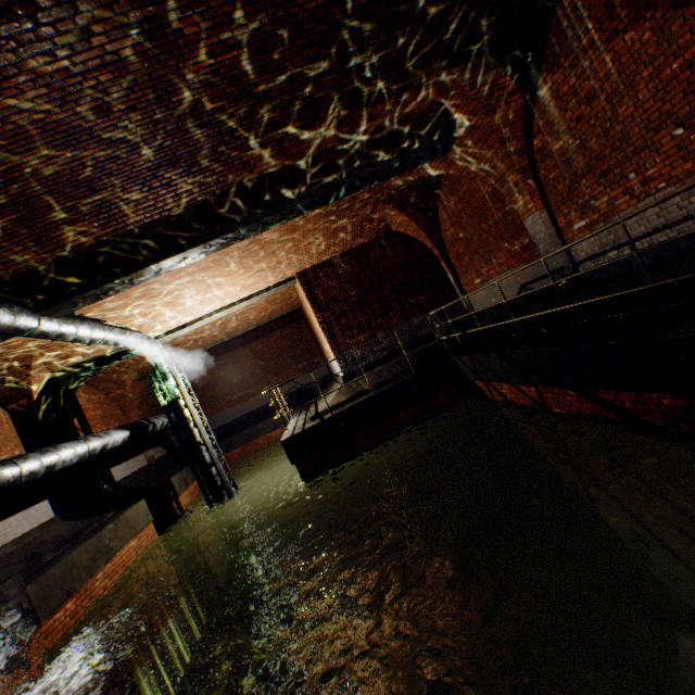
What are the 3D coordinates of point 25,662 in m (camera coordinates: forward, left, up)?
(5.68, 5.26, -5.15)

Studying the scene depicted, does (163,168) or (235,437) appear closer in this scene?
(163,168)

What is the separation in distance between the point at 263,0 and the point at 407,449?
28.9 feet

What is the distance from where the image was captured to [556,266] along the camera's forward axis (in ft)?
24.3

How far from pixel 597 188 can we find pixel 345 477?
815 centimetres

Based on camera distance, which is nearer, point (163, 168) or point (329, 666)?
point (163, 168)

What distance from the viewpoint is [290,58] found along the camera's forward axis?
4.17m

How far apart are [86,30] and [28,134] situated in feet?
4.67

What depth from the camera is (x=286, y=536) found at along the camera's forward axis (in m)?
15.9

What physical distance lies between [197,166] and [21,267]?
3162 millimetres

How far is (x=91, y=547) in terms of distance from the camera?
7820 millimetres

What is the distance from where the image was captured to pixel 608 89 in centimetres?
520

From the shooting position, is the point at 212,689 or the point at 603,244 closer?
the point at 603,244

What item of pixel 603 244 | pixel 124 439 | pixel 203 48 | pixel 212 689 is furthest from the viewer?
pixel 124 439

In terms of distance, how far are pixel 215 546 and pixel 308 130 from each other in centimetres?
1419

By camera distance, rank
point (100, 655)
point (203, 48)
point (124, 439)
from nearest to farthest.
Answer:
point (203, 48) < point (100, 655) < point (124, 439)

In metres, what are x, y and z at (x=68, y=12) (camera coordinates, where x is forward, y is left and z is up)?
(2.68, 2.14, 2.58)

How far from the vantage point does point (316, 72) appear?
14.9ft

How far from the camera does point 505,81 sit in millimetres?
6191

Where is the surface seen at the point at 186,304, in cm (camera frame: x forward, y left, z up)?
(1030, 478, 127)

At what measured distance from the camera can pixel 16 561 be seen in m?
7.88

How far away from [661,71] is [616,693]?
8.76m

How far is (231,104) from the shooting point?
4.44m
